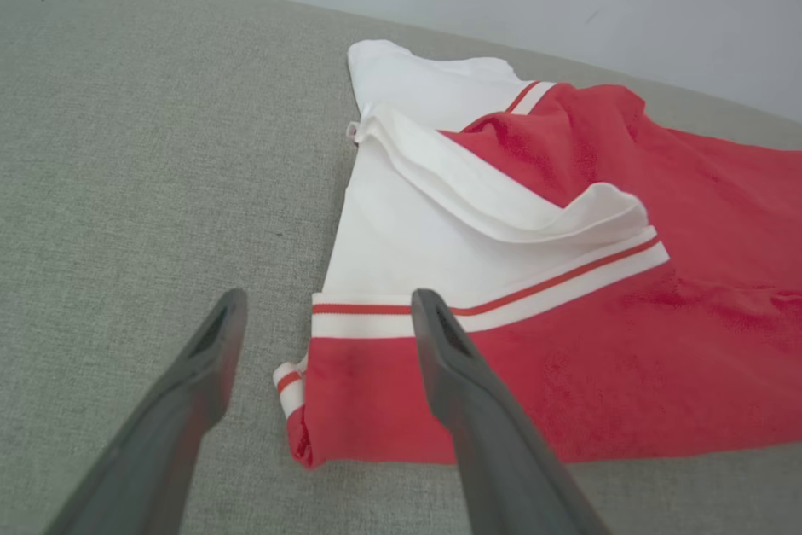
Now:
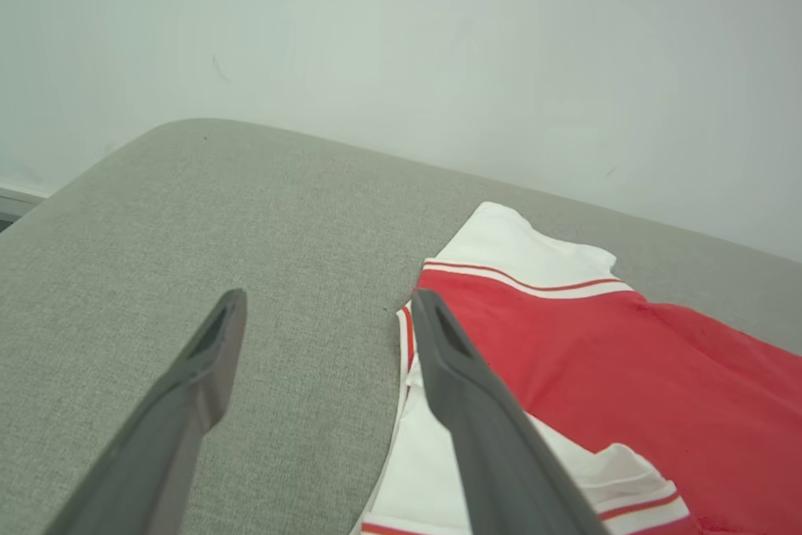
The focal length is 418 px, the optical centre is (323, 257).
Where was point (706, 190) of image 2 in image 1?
[695, 36]
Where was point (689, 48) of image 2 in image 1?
out of view
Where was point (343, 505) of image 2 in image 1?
[210, 530]
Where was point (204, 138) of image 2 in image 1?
[40, 0]
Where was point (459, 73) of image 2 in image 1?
out of view
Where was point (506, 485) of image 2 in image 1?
on the gripper
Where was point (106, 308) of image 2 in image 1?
out of view
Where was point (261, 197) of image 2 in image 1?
[110, 80]
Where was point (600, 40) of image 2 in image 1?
out of view
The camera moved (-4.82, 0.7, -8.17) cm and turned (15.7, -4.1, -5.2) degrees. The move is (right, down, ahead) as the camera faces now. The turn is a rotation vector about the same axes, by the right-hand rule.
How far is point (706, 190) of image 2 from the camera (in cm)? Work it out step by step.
In image 1: (695, 36)
Lens distortion: too large to triangulate
Depth: about 55.5 cm
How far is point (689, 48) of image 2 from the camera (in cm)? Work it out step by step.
In image 1: out of view, so can't triangulate
Depth: about 46.0 cm
